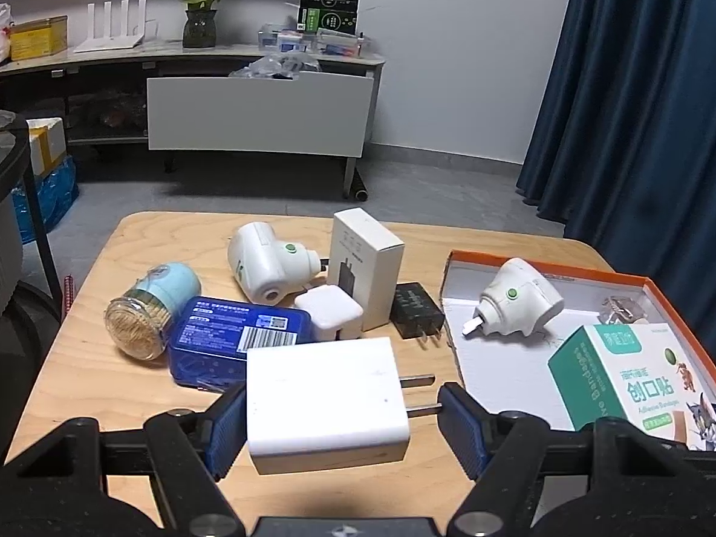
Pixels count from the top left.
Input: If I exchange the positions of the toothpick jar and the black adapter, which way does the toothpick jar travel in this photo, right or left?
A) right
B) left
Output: A)
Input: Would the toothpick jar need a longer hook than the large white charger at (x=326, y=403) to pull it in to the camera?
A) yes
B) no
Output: A)
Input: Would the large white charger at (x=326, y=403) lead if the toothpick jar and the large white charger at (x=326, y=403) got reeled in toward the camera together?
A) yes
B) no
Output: A)
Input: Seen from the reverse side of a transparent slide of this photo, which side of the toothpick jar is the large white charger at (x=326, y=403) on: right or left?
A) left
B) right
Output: A)
